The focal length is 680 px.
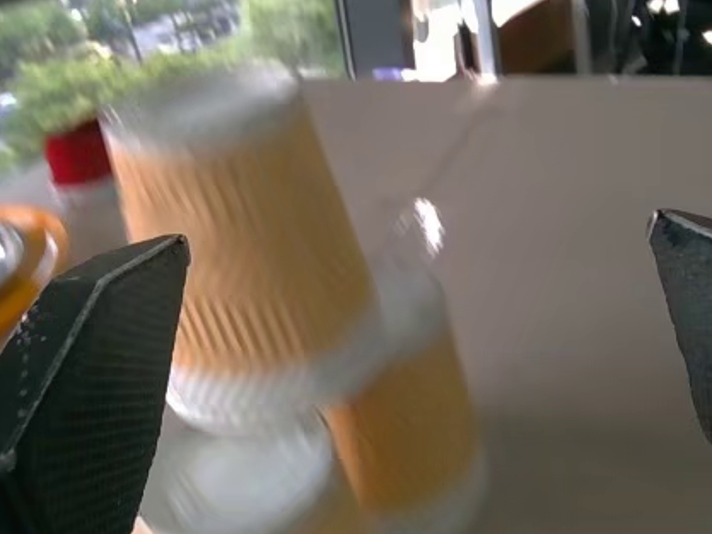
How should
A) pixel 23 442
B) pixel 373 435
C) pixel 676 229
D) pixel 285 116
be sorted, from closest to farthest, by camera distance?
pixel 23 442 → pixel 676 229 → pixel 285 116 → pixel 373 435

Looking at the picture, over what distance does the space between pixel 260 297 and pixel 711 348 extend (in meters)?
0.11

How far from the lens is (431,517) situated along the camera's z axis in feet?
0.84

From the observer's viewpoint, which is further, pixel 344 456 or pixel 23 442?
pixel 344 456

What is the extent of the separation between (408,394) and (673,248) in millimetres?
149

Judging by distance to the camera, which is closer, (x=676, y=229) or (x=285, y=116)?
(x=676, y=229)

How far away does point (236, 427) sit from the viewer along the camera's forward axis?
0.626 feet

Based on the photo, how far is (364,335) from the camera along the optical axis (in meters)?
0.20

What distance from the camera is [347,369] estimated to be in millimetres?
192

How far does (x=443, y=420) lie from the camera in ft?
0.81

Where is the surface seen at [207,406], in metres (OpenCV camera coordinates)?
(-0.041, 0.039, 0.188)

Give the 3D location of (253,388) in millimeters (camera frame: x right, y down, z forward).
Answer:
(-28, 33, 183)

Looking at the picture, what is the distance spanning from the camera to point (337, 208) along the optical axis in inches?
7.39

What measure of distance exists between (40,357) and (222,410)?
0.413 ft

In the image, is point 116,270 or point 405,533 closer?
point 116,270

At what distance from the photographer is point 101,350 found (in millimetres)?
72

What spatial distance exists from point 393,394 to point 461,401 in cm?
3.4

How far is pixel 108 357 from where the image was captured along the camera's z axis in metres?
0.07

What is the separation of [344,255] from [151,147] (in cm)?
6.1

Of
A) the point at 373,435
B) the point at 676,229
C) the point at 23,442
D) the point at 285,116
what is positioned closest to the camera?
the point at 23,442

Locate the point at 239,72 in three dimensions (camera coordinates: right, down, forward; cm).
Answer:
(-3.3, -5.6, 18.8)

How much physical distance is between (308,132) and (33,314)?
0.12 metres

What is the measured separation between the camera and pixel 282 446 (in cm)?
19.2
